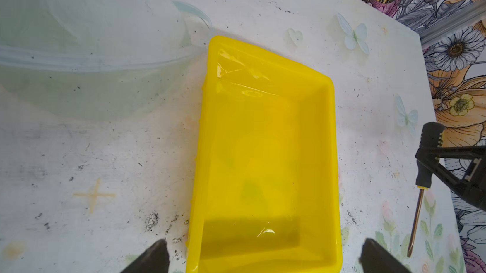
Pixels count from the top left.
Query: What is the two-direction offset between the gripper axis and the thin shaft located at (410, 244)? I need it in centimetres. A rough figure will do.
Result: Right 29 cm, down 27 cm
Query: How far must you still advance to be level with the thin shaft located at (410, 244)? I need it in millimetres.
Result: 205 mm
